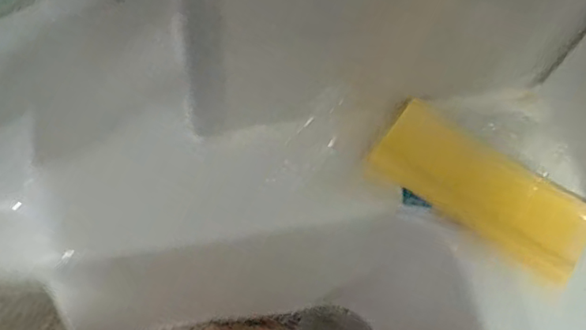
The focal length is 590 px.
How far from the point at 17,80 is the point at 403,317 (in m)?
0.339

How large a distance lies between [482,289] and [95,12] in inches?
11.90

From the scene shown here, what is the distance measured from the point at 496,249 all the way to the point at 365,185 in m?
0.086

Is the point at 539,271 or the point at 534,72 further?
the point at 534,72

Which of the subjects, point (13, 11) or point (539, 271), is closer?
point (539, 271)

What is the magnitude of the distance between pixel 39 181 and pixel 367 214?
0.201 meters

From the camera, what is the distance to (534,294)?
13.35 inches

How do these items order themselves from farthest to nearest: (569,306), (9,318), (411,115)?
1. (9,318)
2. (411,115)
3. (569,306)

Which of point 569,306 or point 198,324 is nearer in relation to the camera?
point 569,306

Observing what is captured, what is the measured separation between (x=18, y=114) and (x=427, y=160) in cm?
25.9

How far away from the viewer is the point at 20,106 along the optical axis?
14.80 inches

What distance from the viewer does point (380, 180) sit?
1.192ft

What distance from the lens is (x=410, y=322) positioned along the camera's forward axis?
481mm

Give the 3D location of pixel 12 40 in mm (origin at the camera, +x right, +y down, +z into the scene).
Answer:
(-182, -81, 384)

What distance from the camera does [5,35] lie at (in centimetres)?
38.4

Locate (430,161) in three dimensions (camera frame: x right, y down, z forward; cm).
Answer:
(8.5, -0.2, 36.7)

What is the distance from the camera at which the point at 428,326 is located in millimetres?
474

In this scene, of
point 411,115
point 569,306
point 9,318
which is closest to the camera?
point 569,306

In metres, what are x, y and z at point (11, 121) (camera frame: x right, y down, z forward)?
(-0.177, -0.028, 0.372)

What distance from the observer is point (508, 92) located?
0.393 m

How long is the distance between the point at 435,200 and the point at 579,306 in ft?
0.324

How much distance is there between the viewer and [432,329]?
47.2 cm

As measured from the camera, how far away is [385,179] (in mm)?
364
